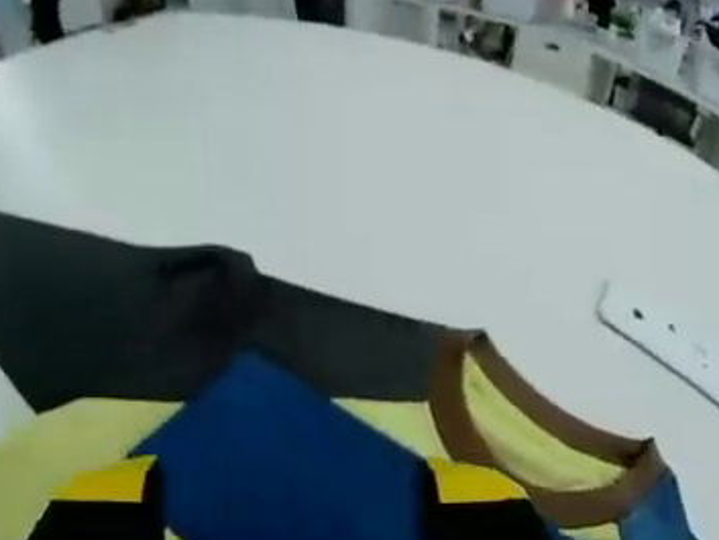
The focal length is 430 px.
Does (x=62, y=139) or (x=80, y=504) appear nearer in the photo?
(x=80, y=504)

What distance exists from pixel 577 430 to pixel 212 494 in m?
0.175

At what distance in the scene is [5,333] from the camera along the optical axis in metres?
0.195

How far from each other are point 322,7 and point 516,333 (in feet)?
7.875

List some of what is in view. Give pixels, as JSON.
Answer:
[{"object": "white strip", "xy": [715, 378]}]

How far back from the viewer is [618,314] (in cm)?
26.3

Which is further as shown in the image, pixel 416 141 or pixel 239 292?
pixel 416 141

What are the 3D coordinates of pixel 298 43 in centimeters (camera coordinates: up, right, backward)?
(46.7, -11.1, -79.8)

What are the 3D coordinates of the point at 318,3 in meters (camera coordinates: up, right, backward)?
(1.470, -0.171, -2.050)

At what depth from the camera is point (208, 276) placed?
0.227 m

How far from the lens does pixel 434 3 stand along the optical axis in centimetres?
200.7

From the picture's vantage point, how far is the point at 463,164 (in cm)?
40.7

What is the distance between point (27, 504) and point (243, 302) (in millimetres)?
155

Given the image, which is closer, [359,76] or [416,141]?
[416,141]

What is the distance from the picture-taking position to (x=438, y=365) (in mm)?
215

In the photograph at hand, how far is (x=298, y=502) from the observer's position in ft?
0.499

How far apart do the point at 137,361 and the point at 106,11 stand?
6.182 metres

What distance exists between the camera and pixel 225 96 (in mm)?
516
